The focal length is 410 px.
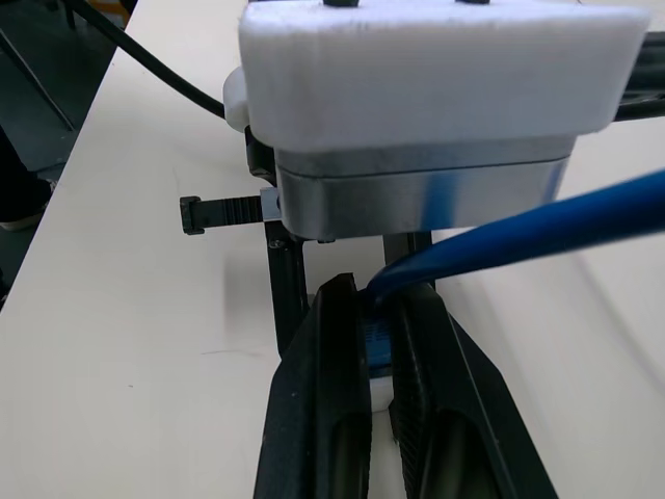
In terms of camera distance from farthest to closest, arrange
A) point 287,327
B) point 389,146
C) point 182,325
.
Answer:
point 182,325
point 287,327
point 389,146

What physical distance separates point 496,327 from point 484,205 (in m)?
0.107

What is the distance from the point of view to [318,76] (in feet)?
0.172

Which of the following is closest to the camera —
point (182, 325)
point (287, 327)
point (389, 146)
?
point (389, 146)

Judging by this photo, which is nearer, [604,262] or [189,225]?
[189,225]

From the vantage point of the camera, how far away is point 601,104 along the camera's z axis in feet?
0.190

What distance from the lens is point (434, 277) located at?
0.068 meters

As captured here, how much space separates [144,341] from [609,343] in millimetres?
178

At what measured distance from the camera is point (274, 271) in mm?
120

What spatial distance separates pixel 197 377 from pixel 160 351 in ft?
0.057

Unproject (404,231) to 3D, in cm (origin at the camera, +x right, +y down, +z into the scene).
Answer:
(1.3, -0.3, 7.0)

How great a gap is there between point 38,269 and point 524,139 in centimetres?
17.9

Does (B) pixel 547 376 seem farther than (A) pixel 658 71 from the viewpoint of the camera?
Yes

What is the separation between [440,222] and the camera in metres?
0.070

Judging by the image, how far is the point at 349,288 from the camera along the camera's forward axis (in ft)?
0.269

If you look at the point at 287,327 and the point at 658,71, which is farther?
the point at 287,327

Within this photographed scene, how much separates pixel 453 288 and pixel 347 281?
9.8cm

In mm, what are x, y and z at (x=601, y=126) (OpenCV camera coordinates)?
(41, -19, 60)

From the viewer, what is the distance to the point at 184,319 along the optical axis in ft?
0.502

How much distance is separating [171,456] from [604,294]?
0.180 meters

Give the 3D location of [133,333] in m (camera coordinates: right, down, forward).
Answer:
(-0.071, 0.030, 0.148)

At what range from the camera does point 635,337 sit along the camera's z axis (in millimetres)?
163

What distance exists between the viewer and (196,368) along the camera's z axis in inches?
5.61
